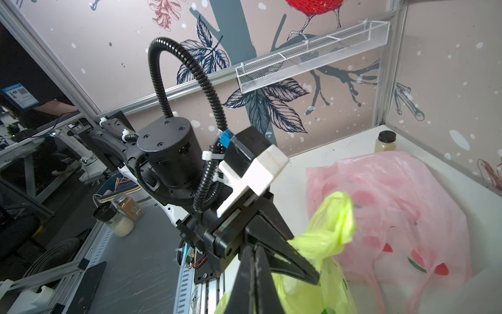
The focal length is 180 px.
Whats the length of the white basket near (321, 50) Roughly 45 centimeters
